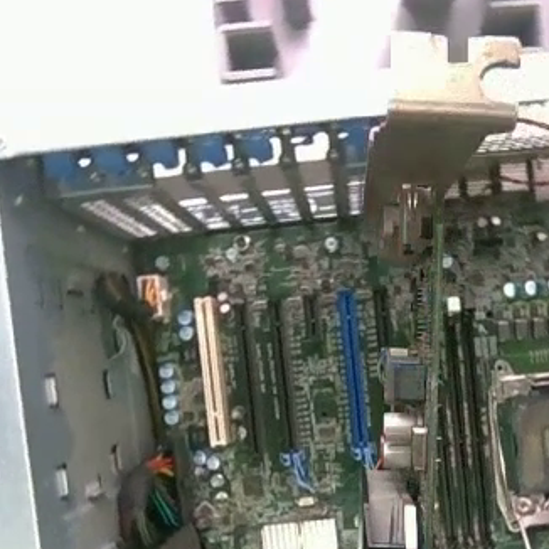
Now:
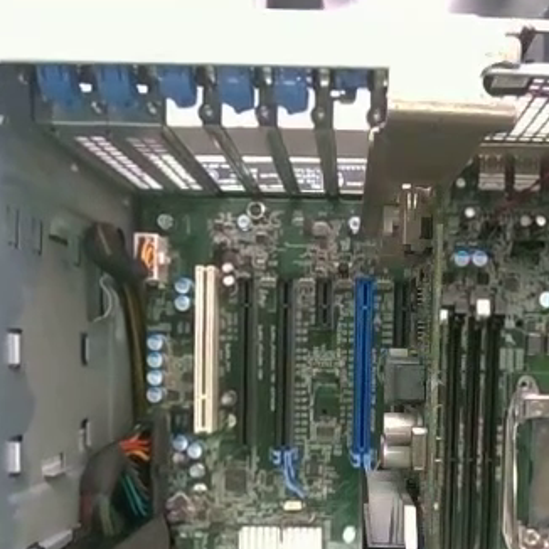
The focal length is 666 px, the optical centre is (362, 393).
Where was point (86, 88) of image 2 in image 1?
[85, 162]
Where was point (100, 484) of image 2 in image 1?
[134, 500]
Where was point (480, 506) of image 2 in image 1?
[474, 481]
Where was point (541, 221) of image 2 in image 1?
[496, 221]
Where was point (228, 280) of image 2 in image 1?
[224, 307]
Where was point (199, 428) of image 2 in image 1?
[215, 442]
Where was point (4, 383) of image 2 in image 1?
[47, 421]
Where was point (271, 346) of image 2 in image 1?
[270, 361]
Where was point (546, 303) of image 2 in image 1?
[510, 293]
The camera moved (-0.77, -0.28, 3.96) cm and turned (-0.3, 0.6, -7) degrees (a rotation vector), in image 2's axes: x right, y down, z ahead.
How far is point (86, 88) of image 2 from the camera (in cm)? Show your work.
Same point in image 1: (85, 162)
Lens distortion: small
Corrected for the turn = (85, 162) rotated by (0.3, -0.6, 7) degrees = (107, 124)
Shift in y = 124 - 88 = 36 px
Pixels from centre = 124 - 393 = -269 px
Depth = (focal length * move down - pixels from centre * move ahead) / shift = (666 * (-0.28) - (-269) * 3.96) / 36 = (-186.48 - (-1065.24)) / 36 = 878.76 / 36 = 24.4 cm
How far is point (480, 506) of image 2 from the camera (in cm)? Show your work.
Same point in image 1: (474, 481)
Lens distortion: small
Corrected for the turn = (474, 481) rotated by (0.3, -0.6, 7) degrees = (455, 490)
Shift in x = 455 - 480 = -25 px
Pixels from centre = 455 - 362 = 93 px
Depth = (focal length * move right - pixels from centre * move ahead) / shift = (666 * (-0.77) - 93 * 3.96) / (-25) = (-512.82 - 368.28) / (-25) = -881.1 / (-25) = 35.2 cm
